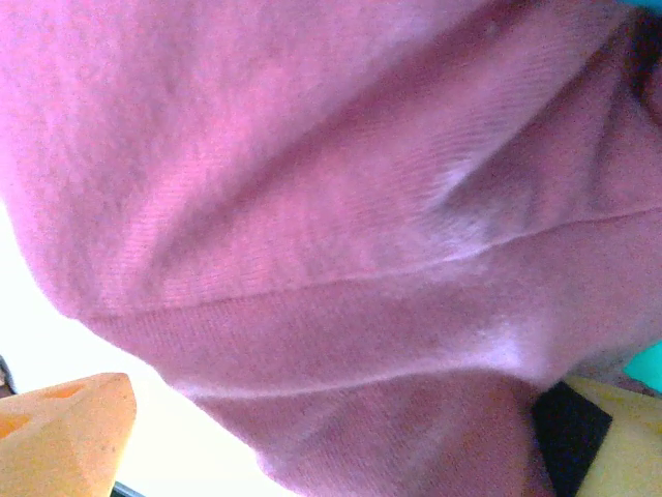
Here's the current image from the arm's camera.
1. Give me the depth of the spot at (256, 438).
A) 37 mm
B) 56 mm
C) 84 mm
C) 84 mm
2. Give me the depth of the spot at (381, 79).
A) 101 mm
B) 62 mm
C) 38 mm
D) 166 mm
B) 62 mm
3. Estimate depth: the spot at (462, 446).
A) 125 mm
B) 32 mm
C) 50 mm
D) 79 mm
D) 79 mm
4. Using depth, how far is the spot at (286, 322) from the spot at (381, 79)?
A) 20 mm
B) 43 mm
B) 43 mm
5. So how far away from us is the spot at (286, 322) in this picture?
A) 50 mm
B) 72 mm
B) 72 mm
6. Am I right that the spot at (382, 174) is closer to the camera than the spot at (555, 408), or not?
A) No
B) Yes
B) Yes
